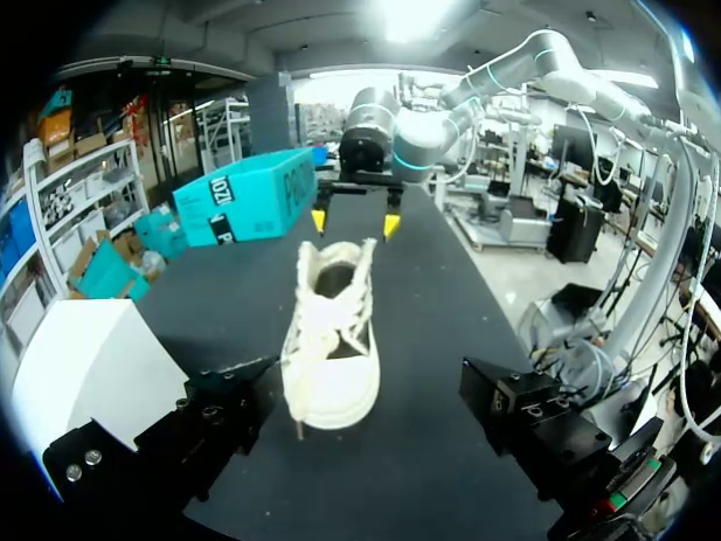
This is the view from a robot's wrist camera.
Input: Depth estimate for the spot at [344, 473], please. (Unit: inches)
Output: 6in.
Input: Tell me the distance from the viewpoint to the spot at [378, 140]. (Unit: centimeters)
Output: 35cm.
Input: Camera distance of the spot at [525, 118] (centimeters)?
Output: 158cm.
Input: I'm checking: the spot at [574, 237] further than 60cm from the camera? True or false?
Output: True.
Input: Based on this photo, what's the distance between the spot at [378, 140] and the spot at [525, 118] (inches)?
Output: 89in.
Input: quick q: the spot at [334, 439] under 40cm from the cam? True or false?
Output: True.
